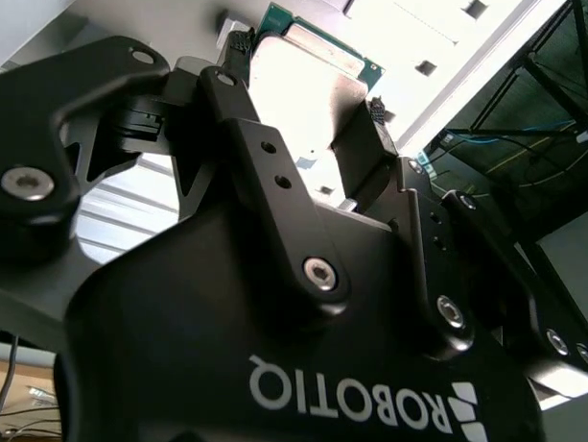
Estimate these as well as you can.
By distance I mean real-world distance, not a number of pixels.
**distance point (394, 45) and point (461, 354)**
192 mm or so.

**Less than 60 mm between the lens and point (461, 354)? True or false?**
False.

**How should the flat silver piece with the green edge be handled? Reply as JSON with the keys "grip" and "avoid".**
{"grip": "hold it gently by its opposite edges", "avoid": "squeezing hard, bending it or dropping it"}

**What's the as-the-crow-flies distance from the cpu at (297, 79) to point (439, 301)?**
Looks like 98 mm.

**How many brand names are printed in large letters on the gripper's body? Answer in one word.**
One

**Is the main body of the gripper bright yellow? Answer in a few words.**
No, it's black.

